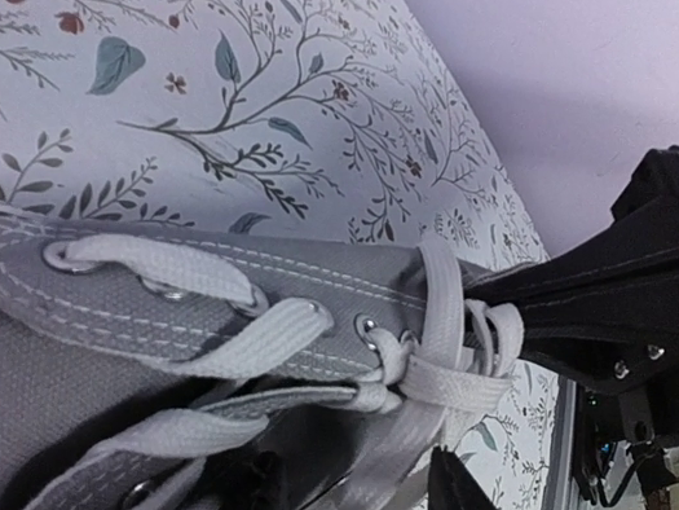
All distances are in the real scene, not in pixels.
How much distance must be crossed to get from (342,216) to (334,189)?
14mm

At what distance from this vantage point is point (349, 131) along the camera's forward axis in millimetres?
248

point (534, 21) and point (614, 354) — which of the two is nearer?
point (614, 354)

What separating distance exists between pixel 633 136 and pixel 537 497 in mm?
447

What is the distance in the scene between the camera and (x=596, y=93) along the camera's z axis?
461 millimetres

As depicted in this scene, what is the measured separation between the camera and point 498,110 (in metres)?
0.52

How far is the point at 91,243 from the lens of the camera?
2.46 inches

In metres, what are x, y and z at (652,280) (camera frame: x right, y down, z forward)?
(0.088, 0.008, 0.103)

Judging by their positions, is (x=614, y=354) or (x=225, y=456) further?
(x=614, y=354)

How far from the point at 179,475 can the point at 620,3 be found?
0.60 m

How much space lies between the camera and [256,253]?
0.09 m

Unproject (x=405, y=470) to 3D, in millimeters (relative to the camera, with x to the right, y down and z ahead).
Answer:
(14, 47, 87)

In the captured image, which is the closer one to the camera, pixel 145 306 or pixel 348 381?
pixel 145 306

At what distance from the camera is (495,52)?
1.615 feet

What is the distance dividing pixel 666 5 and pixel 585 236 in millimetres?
331

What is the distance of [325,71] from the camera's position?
25.3 cm

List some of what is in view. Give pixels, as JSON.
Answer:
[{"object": "loose lace strand", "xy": [387, 454]}]

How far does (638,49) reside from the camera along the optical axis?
0.41 meters
